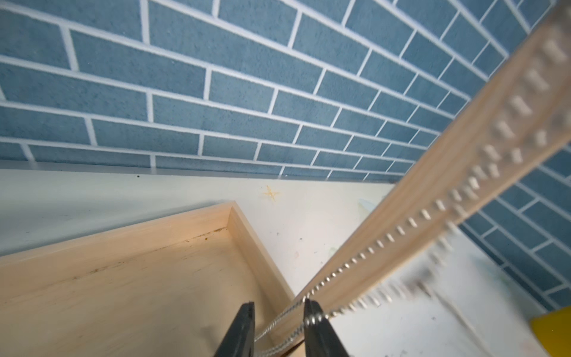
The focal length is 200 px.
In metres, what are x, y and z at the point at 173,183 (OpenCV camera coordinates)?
(-0.139, -0.010, 0.265)

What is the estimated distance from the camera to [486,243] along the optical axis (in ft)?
1.466

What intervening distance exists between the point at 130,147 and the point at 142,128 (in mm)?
31

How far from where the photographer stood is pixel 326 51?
26.6 cm

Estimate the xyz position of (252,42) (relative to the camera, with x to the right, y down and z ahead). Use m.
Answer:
(-0.031, -0.160, 0.230)

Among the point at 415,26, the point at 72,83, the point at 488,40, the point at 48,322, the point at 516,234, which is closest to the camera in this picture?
the point at 48,322

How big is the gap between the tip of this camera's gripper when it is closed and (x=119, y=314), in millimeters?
145

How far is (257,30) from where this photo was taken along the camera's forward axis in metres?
0.223

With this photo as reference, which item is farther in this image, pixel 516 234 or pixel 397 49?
pixel 516 234

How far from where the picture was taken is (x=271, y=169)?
0.378 m

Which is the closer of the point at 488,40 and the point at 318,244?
the point at 318,244

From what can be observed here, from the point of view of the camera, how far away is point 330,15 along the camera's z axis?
240 mm

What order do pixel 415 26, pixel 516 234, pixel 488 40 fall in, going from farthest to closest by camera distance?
pixel 516 234 → pixel 488 40 → pixel 415 26

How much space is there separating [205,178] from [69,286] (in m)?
0.170

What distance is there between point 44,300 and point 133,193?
117 mm

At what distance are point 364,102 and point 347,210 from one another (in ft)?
0.589

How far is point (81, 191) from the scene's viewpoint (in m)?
0.220

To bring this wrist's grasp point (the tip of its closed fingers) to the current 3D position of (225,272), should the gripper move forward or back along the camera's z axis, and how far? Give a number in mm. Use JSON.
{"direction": "forward", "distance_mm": 109}

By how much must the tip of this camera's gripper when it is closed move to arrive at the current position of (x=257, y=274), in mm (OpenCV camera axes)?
(-22, 30, 112)

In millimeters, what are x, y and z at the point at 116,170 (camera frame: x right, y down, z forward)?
(-211, -26, 259)

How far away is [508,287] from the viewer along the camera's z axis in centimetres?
37.1

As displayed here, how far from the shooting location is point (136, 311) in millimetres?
161

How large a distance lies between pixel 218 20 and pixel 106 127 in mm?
169

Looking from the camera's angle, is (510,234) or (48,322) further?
(510,234)

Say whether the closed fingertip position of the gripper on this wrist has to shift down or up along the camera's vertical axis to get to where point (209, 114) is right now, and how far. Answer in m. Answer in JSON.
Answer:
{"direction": "up", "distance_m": 0.146}

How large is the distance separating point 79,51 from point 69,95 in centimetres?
4.4

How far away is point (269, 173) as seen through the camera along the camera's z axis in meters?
0.383
